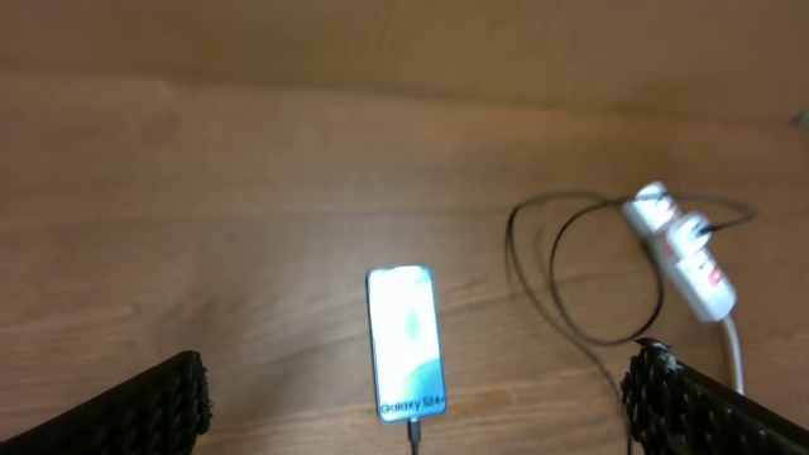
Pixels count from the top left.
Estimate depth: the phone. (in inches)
Around 18.0 inches.
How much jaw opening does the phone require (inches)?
My estimate is 3.0 inches.
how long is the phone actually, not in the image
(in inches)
around 6.3 inches
